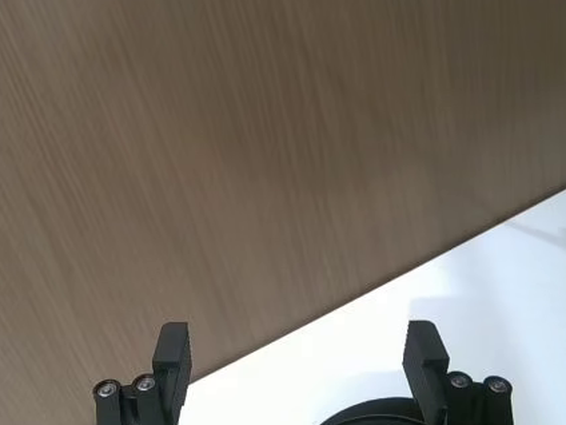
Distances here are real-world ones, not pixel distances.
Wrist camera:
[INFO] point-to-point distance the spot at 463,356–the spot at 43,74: 13 inches
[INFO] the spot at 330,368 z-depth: 15 inches
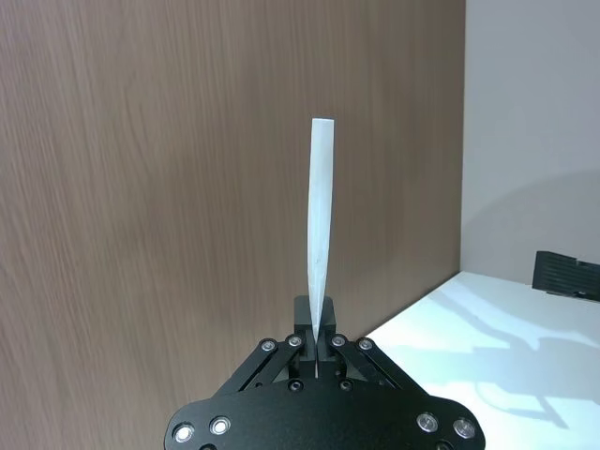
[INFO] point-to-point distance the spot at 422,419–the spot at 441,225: 26 inches
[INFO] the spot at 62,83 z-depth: 11 inches
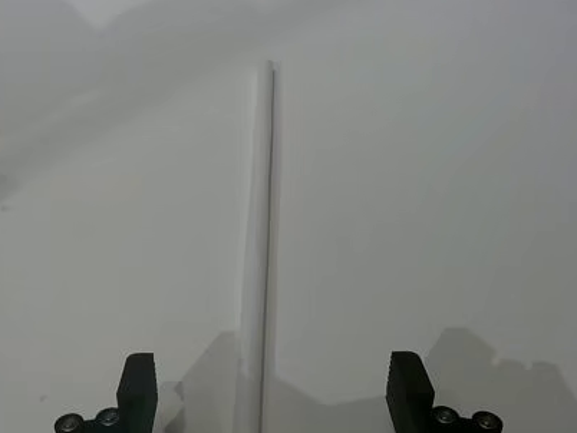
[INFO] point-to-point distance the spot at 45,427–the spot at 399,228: 6 inches
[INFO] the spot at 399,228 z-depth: 9 inches
